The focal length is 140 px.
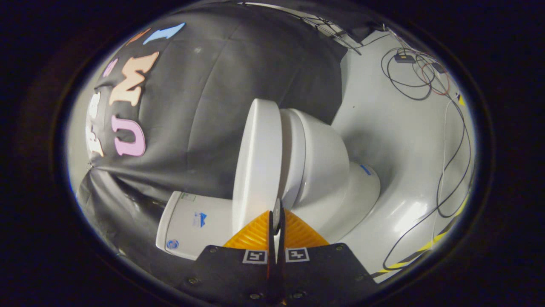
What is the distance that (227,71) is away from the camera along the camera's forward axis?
468 millimetres

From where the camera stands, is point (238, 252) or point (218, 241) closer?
point (238, 252)

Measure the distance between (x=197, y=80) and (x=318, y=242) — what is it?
28.59 inches

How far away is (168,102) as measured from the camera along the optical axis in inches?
19.14

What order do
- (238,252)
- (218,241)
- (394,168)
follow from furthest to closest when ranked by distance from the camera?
(218,241), (394,168), (238,252)

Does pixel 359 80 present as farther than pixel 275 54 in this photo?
Yes

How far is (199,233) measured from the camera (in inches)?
14.07

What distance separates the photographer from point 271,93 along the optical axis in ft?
1.85

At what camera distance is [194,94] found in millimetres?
498

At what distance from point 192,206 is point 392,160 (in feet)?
2.47

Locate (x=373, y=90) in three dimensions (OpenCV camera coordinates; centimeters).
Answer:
(45.7, -37.1, 45.7)

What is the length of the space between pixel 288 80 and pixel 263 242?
0.66 m

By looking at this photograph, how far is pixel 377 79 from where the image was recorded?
17.01 inches

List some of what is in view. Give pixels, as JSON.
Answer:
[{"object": "toilet lid", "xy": [256, 166]}]

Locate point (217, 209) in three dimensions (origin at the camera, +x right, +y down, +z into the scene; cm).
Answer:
(-23.9, 23.6, 49.6)

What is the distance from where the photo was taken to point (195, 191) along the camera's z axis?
825 mm

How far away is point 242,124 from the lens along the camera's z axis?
0.64m

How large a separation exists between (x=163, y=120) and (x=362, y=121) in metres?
0.97
